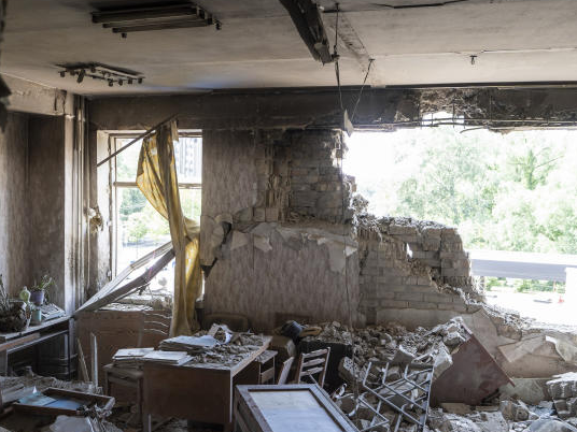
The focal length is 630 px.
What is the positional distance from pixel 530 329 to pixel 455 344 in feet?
3.33

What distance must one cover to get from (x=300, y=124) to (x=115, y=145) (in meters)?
2.76

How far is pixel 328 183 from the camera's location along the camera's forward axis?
735 centimetres

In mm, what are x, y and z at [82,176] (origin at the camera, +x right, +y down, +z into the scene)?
(-2634, -500, 7908)

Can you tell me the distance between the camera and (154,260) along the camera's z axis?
7.60 m

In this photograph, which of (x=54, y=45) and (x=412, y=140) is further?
(x=412, y=140)

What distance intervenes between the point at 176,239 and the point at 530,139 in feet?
49.5

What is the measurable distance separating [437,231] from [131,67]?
3.83 m

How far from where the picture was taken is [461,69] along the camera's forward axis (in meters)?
6.18

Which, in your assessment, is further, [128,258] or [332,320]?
[128,258]

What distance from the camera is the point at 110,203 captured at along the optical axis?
840 centimetres

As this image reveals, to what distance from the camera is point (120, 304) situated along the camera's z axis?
26.1 ft

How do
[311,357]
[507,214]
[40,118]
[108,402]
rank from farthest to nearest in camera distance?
[507,214]
[40,118]
[311,357]
[108,402]

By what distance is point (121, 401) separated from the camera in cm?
598

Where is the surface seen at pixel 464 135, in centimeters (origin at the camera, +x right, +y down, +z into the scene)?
(545, -247, 2040)

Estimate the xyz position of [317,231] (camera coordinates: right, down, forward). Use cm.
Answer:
(32, 19, 730)

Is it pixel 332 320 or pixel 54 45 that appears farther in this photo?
pixel 332 320

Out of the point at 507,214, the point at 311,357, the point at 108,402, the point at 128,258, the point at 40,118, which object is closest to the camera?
the point at 108,402

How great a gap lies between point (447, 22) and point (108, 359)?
5619 millimetres

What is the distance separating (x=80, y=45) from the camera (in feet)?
16.8

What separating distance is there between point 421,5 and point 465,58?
70.8 inches

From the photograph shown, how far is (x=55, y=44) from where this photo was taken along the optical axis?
16.7 feet

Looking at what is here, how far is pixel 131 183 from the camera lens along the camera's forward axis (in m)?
8.22
